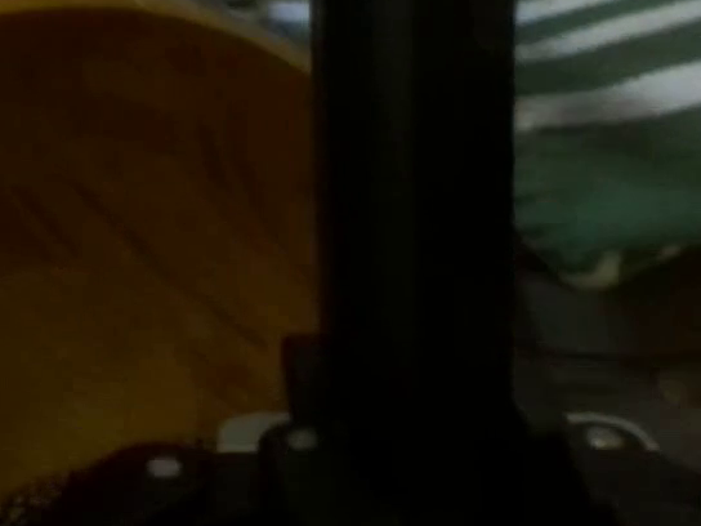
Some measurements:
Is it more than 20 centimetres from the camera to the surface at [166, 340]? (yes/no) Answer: yes
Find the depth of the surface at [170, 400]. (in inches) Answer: around 16 inches
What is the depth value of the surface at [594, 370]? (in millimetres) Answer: around 368 millimetres
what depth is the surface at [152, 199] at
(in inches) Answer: around 15 inches
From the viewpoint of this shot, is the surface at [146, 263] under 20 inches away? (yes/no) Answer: yes
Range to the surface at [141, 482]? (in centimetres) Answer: around 11 centimetres
